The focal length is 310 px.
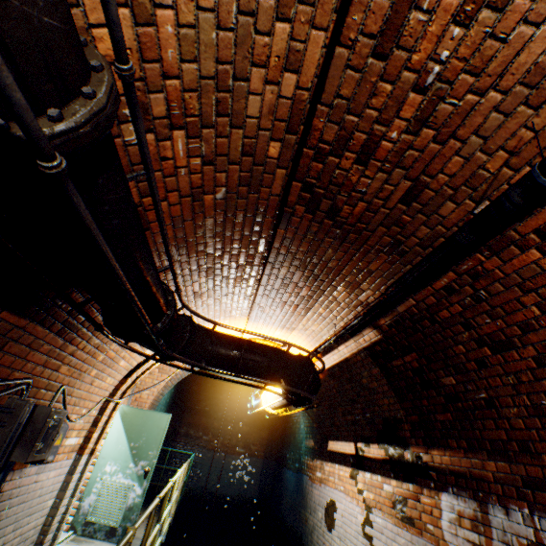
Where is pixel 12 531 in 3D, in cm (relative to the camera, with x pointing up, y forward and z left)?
(-278, 332, 278)

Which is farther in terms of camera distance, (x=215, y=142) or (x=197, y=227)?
(x=197, y=227)

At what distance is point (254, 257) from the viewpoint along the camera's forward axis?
3627mm

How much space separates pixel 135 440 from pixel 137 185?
18.5ft

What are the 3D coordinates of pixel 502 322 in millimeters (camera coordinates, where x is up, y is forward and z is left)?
(-427, 2504, -1949)

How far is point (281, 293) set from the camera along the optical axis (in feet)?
13.5

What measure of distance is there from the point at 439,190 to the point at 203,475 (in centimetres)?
1305

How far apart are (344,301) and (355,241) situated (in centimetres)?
137

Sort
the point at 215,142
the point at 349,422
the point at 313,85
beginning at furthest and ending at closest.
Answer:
1. the point at 349,422
2. the point at 215,142
3. the point at 313,85

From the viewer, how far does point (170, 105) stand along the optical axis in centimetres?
182

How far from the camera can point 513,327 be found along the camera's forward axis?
2.43 m

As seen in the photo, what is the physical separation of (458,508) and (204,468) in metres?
10.9

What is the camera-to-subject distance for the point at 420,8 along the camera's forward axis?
1362 millimetres

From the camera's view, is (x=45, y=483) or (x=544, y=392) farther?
(x=45, y=483)

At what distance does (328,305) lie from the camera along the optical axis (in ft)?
14.1

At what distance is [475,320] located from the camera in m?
2.71

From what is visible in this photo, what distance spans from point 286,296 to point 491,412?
2.56 m

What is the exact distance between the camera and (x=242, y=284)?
14.0 ft

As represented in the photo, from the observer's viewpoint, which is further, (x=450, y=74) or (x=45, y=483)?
(x=45, y=483)

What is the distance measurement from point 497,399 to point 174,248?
3.40m

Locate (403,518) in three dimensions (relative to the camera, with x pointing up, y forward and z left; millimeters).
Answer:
(-3252, 3864, -1732)

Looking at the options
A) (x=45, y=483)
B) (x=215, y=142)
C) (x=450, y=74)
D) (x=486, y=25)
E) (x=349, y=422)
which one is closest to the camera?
(x=486, y=25)

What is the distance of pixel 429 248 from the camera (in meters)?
2.64
